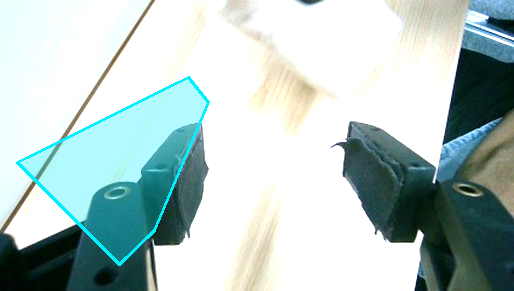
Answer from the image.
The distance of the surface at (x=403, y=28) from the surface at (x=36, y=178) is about 26.1 centimeters.
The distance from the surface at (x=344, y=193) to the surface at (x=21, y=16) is 17.5 centimeters.
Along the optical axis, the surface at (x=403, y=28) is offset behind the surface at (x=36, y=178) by 4.5 centimeters.
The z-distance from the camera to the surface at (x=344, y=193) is 15.6 centimeters.
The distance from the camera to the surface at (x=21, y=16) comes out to 10.5 centimeters.
